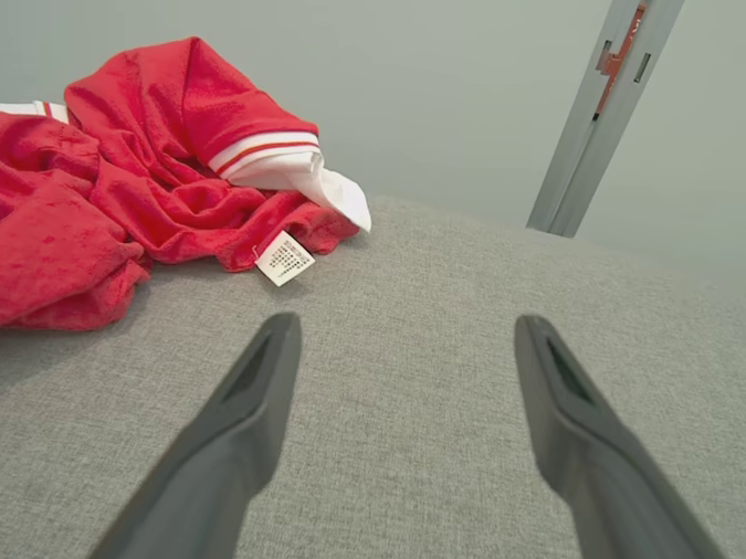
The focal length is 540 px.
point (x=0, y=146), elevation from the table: 6.5 cm.
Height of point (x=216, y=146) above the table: 4.3 cm.
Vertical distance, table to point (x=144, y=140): 4.3 cm.
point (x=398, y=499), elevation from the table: 0.0 cm.
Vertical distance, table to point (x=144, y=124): 4.9 cm.
